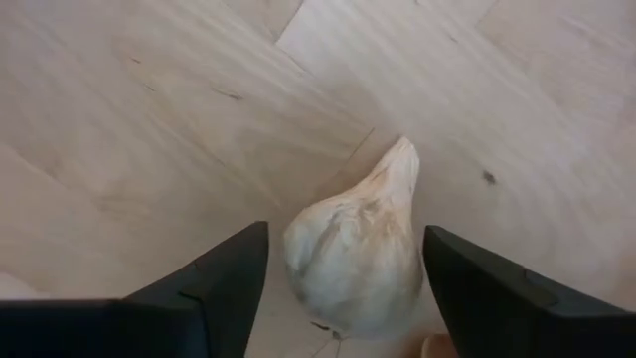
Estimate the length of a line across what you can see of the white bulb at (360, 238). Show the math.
True size ≈ 4.6 cm
Edges: (282, 241), (416, 237)
Size in the image = √((416 − 282)² + (241 − 237)²) = 134 px
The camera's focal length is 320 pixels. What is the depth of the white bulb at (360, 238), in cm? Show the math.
Distance = focal length × true size / size in the image = 320 × 4.6 / 134 = 11.0 cm
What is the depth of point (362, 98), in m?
0.116
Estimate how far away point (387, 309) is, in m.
0.103
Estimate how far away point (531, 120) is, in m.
0.116
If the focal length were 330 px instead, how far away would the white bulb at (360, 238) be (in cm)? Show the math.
Distance = focal length × true size / size in the image = 330 × 4.6 / 134 = 11.3 cm
